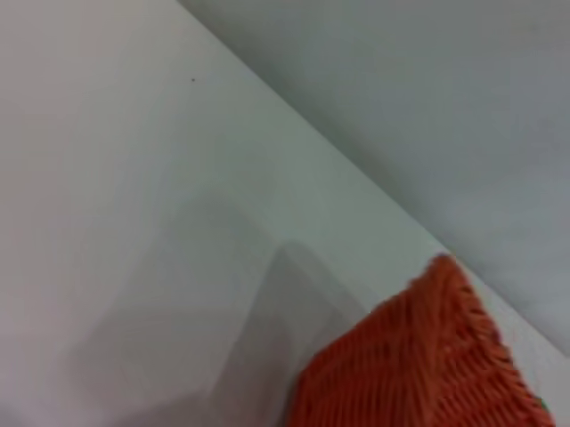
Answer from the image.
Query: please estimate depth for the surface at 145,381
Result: about 23.0 cm
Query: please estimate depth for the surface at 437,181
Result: about 45.9 cm
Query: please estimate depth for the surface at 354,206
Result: about 41.7 cm
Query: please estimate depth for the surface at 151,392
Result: about 23.1 cm
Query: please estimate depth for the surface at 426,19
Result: about 33.8 cm
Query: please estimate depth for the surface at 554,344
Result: about 66.7 cm
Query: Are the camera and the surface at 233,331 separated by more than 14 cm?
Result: yep
